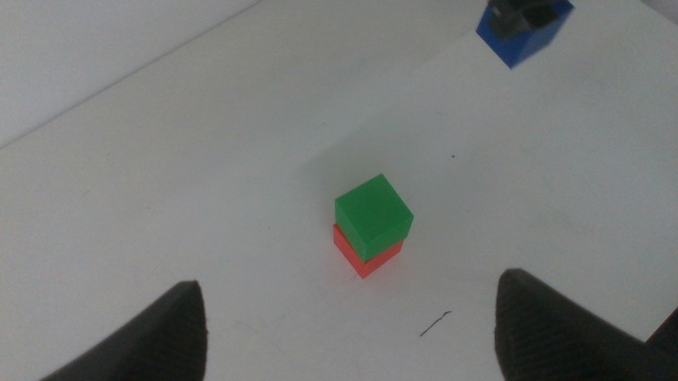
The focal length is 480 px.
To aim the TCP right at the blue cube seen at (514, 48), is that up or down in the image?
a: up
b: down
a
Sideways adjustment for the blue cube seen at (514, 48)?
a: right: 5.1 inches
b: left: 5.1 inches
a
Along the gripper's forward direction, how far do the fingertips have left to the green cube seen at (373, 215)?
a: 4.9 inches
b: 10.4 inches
b
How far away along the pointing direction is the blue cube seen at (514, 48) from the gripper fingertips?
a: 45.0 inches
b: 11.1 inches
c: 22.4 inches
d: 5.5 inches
b
